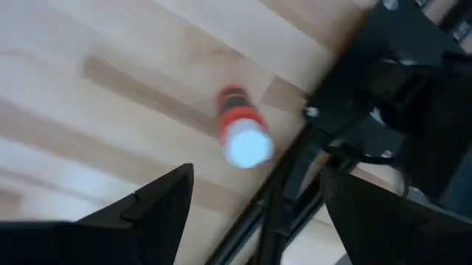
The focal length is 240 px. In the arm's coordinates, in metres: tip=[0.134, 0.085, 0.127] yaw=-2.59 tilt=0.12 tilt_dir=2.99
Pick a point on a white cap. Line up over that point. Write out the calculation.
White cap: at (243, 138)
Spot straight below the gripper: (247, 133)
Error right in the image ≈ -0.002 m
Error up in the image ≈ -0.003 m
Image right, in the arm's axes = (cos(yaw), sin(yaw)) = (cos(-2.59), sin(-2.59)) = (-0.852, -0.524)
Image up, in the arm's axes = (-sin(yaw), cos(yaw)) = (0.524, -0.852)
Move = error right × image right + error up × image up = -0.002 × (-0.852, -0.524) + (-0.003) × (0.524, -0.852) = (0.000, 0.004) m
Goal = tip + move = (0.134, 0.085) + (0.000, 0.004) = (0.134, 0.089) m
Distance to move = √(0.000² + 0.004²) = 0.004 m
Lined up already (within 0.02 m)? 0.004 < 0.02, so yes
